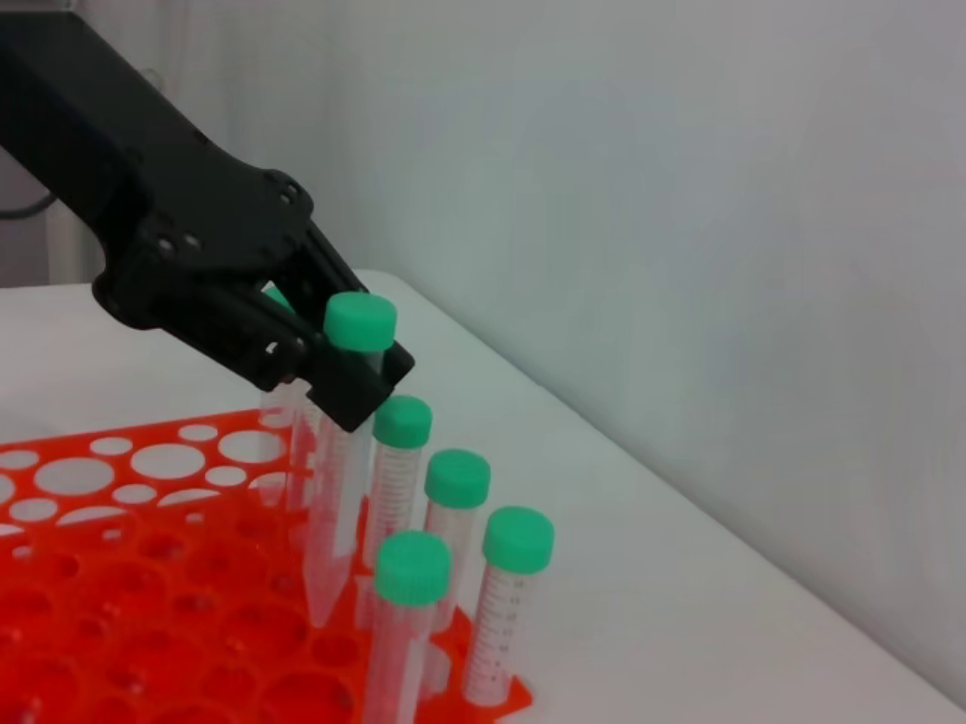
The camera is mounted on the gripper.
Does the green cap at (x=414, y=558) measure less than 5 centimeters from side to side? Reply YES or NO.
YES.
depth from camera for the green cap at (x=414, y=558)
Roughly 26 centimeters.
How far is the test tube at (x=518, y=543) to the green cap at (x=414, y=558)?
Roughly 4 centimeters.
